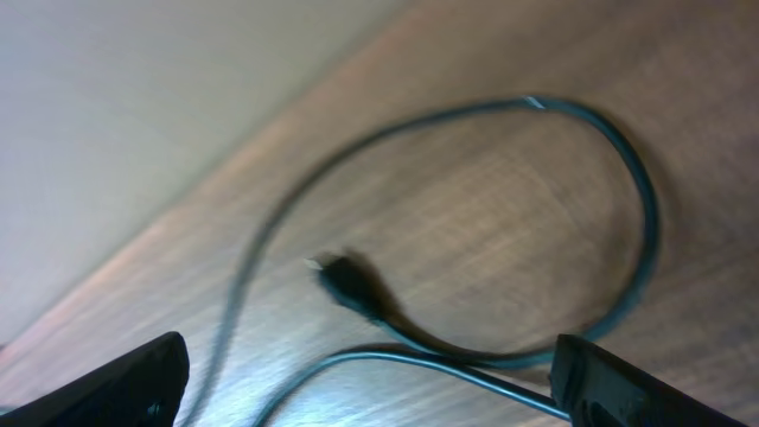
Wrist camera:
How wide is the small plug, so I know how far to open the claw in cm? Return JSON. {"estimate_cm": 2.4}
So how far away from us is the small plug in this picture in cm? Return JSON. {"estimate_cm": 21.5}
